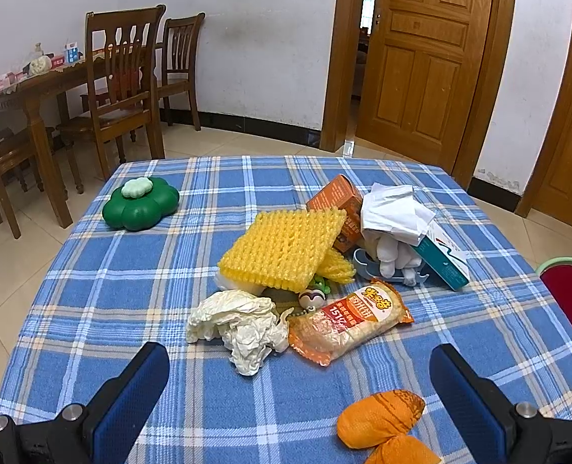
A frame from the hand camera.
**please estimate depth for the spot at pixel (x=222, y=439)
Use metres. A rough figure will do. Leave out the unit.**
0.16

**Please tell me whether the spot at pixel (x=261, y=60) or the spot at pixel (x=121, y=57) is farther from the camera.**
spot at pixel (x=261, y=60)

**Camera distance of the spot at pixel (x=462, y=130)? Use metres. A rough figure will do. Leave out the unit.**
1.65

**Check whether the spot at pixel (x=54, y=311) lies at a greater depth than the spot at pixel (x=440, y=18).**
No.

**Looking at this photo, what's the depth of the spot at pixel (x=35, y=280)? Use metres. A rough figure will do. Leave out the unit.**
0.96

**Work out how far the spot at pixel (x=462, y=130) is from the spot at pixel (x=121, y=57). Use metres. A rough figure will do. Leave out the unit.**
1.90

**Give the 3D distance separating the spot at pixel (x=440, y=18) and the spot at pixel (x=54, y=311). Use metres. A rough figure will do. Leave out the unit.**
2.17

